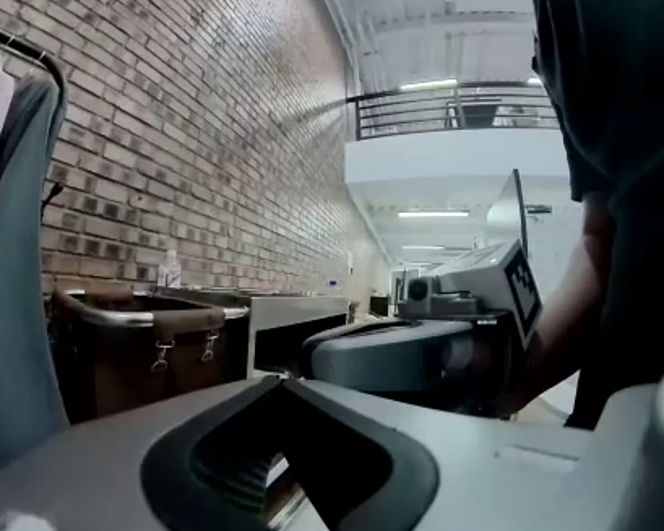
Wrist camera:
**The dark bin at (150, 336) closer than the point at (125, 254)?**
Yes

